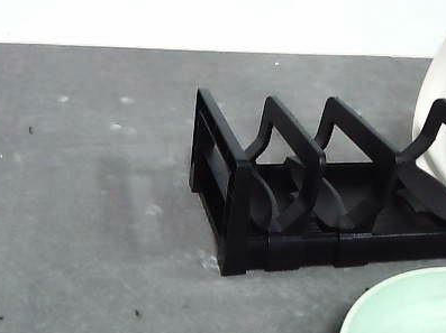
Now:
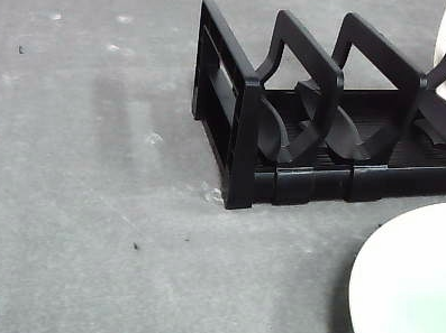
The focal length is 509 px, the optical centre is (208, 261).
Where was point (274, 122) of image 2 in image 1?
[265, 195]
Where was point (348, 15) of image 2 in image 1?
[330, 99]
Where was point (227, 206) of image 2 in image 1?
[223, 273]
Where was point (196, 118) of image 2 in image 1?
[193, 190]
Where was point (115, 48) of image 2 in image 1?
[118, 127]
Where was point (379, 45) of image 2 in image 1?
[358, 126]
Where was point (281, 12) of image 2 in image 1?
[269, 98]
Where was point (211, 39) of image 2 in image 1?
[205, 122]
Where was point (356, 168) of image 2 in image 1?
[342, 236]
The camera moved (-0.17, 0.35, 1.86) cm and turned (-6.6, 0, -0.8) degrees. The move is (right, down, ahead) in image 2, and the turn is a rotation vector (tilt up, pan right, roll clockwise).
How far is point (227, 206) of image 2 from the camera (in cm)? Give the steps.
In image 1: (223, 273)
Lens distortion: small
With the camera's turn undone = (223, 273) rotated by (6.6, 0, 0.8) degrees = (223, 214)
Parallax in y = 214 − 206 = 8 px, too small to triangulate
Depth by eye ≈ 30.2 cm
